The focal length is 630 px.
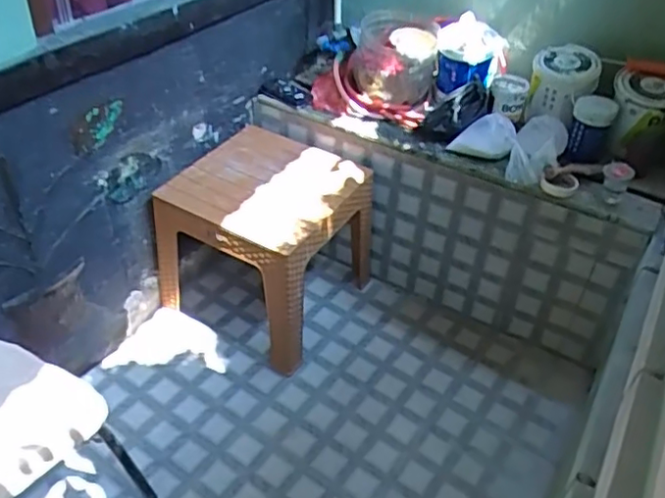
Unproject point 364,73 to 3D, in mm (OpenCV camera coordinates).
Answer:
(90, -496, 1765)

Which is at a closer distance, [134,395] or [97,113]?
[97,113]

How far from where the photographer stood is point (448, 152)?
5.704ft

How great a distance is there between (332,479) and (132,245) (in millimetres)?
817

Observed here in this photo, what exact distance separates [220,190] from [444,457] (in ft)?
3.048

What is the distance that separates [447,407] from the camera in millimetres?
1787

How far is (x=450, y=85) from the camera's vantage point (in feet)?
6.043

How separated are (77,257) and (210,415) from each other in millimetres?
549

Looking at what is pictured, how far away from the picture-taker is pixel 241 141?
181.8 cm

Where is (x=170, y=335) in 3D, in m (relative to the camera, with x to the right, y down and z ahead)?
(-0.484, 0.259, 1.867)

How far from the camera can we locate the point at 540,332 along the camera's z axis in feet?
6.301

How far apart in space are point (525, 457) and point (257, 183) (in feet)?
3.421

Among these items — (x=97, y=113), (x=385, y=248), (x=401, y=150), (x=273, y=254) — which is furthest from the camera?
(x=385, y=248)

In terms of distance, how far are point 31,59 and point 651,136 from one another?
1436mm

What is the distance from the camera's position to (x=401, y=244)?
200.4 cm

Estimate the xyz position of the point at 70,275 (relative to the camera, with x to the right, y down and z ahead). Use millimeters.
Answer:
(-660, 68, 1575)

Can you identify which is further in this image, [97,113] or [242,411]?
[242,411]

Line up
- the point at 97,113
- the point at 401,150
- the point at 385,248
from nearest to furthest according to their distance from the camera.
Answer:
the point at 97,113 → the point at 401,150 → the point at 385,248

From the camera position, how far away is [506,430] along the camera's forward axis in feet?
5.680

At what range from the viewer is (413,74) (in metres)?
1.724

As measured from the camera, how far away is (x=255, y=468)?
161.0cm

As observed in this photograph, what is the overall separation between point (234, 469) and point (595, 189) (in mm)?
1158

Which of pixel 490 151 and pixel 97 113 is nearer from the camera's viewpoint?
pixel 97 113
